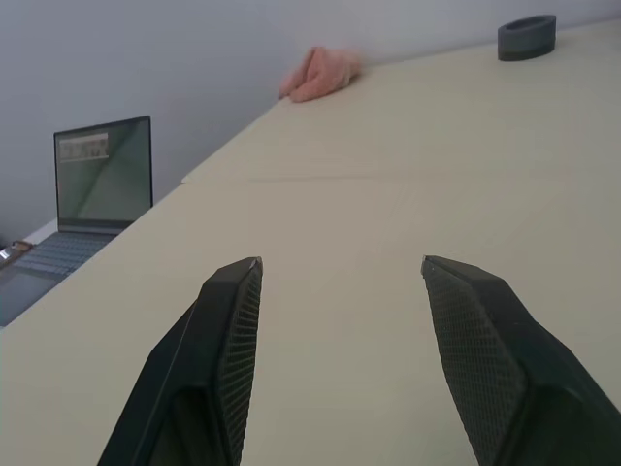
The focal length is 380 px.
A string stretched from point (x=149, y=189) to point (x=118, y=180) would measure 9.0 cm.
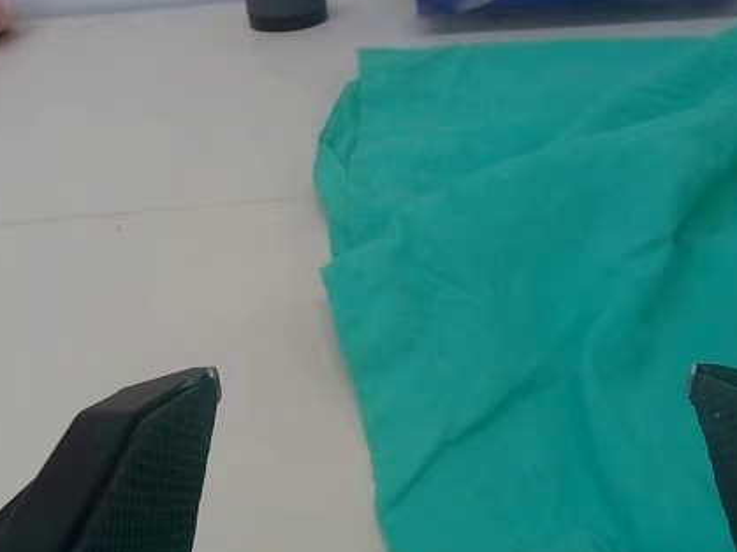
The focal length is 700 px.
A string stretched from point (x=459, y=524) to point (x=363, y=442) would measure 4.1 cm.
